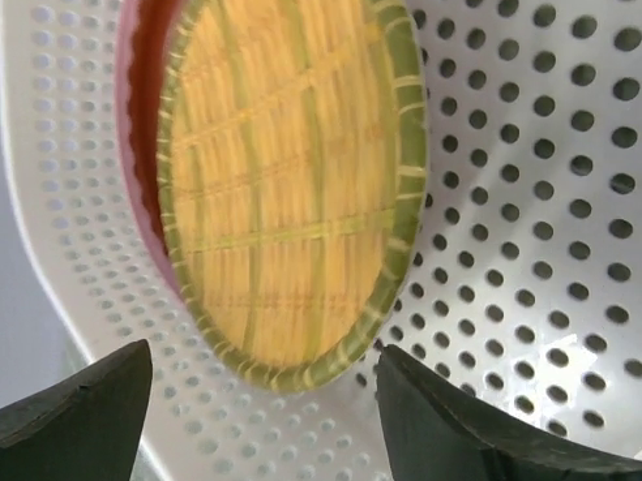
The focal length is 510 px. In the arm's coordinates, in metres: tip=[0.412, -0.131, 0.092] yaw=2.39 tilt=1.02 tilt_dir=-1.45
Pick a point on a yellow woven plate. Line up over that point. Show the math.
Yellow woven plate: at (292, 107)
Going straight down, the gripper lands at: (348, 329)
Offset right in the image: about -0.049 m
Offset up in the image: about 0.072 m
Image right, in the arm's axes = (cos(yaw), sin(yaw)) = (cos(2.39), sin(2.39)) = (-0.731, 0.683)
Image up, in the arm's axes = (-sin(yaw), cos(yaw)) = (-0.683, -0.731)
Move = offset right * image right + offset up * image up = -0.049 * (-0.731, 0.683) + 0.072 * (-0.683, -0.731) = (-0.013, -0.086) m
Goal = tip + move = (0.412, -0.131) + (-0.013, -0.086) = (0.399, -0.217) m
Distance to move = sqrt((-0.013)^2 + (-0.086)^2) = 0.087 m
Lined up to begin with (within 0.02 m)? 0.087 >= 0.02, so no
